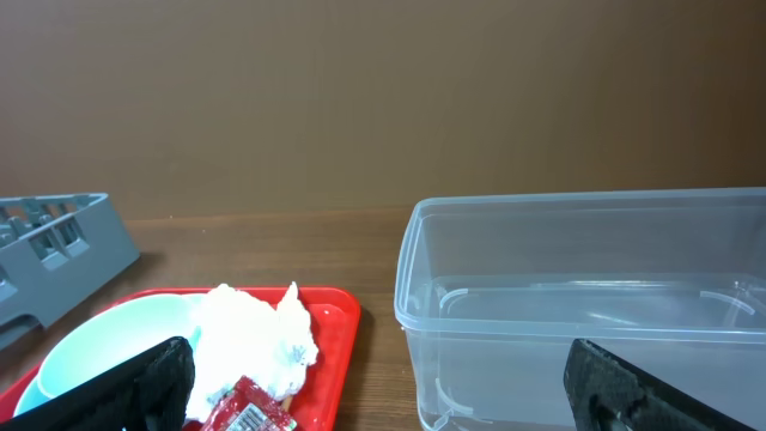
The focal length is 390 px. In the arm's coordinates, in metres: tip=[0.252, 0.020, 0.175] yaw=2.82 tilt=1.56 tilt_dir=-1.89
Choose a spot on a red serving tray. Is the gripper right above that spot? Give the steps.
Red serving tray: at (330, 304)
Where the gripper would land: below the image
Offset right in the image: about -0.073 m
Offset up in the image: about 0.261 m
Image right, in the arm's axes = (cos(yaw), sin(yaw)) = (cos(2.82), sin(2.82)) = (-0.949, 0.316)
Image up, in the arm's axes = (-sin(yaw), cos(yaw)) = (-0.316, -0.949)
Move = offset right * image right + offset up * image up = -0.073 * (-0.949, 0.316) + 0.261 * (-0.316, -0.949) = (-0.013, -0.271) m
New position = tip + move = (0.252, 0.020) + (-0.013, -0.271) = (0.239, -0.251) m
Distance to move = sqrt((-0.013)^2 + (-0.271)^2) = 0.271 m
Lined up (within 0.02 m)? 0.271 >= 0.02, so no
